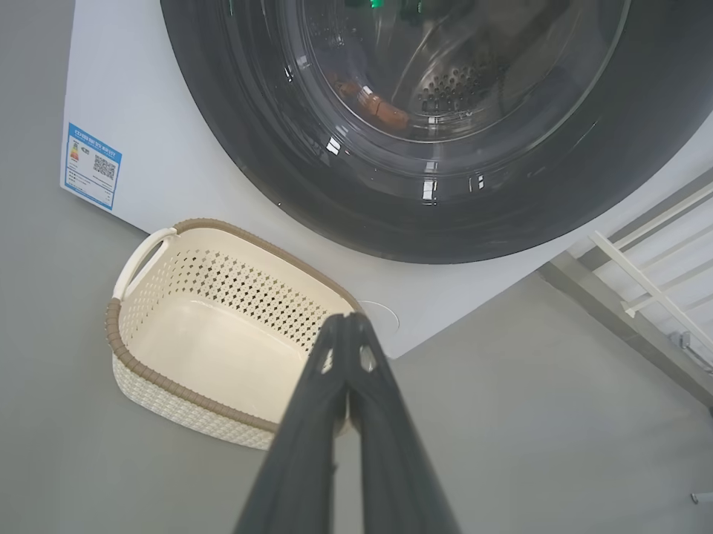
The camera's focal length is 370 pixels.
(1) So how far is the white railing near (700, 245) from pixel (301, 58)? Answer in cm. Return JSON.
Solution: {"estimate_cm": 163.0}
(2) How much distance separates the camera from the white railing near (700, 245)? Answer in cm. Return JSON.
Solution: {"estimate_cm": 128.9}
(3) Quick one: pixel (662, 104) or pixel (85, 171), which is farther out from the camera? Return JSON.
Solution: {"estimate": "pixel (85, 171)"}
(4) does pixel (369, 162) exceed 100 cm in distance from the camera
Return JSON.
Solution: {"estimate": false}
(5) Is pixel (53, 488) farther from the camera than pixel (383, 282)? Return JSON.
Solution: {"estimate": false}
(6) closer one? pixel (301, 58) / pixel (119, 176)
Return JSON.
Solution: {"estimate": "pixel (301, 58)"}
